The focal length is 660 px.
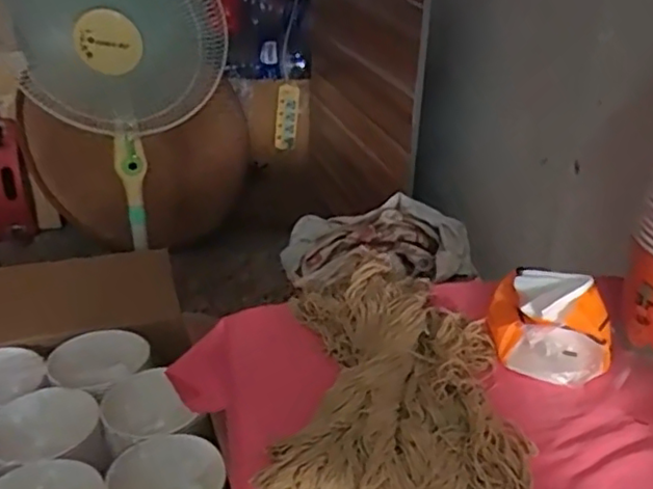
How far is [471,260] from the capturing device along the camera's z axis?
1.404 metres

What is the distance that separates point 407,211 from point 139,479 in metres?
0.713

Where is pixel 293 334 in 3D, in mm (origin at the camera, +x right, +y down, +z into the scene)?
(-39, 109, 798)

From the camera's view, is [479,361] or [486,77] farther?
[486,77]

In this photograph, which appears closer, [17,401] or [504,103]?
[17,401]

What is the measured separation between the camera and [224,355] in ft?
2.600

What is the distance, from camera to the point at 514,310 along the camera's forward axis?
0.757m

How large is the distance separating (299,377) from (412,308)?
0.195 meters

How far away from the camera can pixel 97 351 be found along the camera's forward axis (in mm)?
1199

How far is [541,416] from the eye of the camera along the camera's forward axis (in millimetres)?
627

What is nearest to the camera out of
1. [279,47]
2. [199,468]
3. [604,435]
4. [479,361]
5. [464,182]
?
[604,435]

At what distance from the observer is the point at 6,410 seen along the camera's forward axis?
42.59 inches

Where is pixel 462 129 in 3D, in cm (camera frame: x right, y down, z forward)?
(36.3, -30.6, 176.6)

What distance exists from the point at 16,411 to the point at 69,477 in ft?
0.594

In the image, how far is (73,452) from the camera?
1014 mm

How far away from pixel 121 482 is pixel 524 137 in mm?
1258

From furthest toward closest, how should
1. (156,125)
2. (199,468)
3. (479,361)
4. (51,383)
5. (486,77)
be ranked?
(486,77) > (156,125) > (51,383) > (199,468) > (479,361)

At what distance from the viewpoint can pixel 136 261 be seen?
1468 mm

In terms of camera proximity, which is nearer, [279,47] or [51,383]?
[51,383]

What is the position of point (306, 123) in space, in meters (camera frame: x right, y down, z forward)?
(-0.067, -0.425, 2.383)

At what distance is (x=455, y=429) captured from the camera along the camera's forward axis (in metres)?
0.563

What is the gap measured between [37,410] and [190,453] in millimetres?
267

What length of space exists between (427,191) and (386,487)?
1.420 metres
